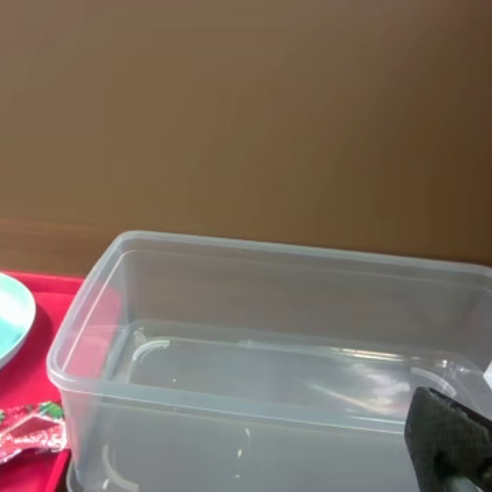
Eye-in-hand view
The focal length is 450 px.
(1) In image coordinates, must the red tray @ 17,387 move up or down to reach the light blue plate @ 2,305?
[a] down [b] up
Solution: [b]
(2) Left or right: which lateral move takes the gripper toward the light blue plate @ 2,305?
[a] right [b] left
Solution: [b]
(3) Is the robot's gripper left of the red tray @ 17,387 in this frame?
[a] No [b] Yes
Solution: [a]
